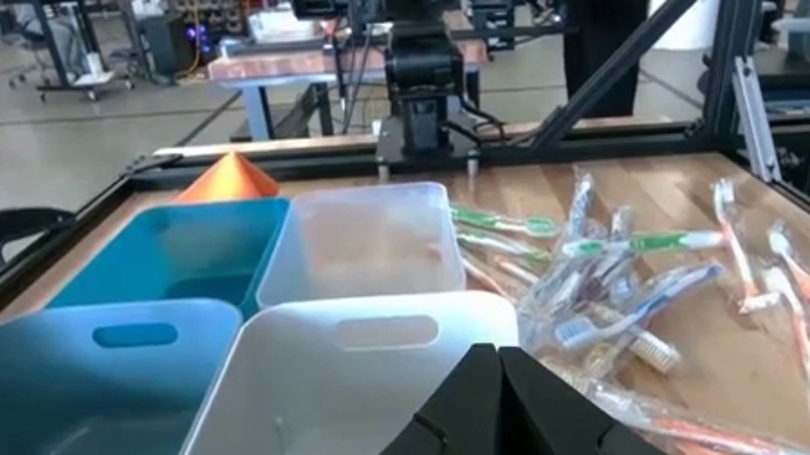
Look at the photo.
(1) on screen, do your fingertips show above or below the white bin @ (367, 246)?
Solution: below
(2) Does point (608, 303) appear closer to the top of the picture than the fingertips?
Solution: yes
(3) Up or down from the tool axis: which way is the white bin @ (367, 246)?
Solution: down
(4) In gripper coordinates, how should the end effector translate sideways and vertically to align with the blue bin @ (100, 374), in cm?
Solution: left: 21.1cm / down: 11.0cm
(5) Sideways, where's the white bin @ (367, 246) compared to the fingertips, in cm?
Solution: left: 8.2cm
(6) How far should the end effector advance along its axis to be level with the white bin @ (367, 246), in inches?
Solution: 16.0in
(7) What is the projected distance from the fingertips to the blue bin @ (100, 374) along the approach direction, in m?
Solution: 0.201m
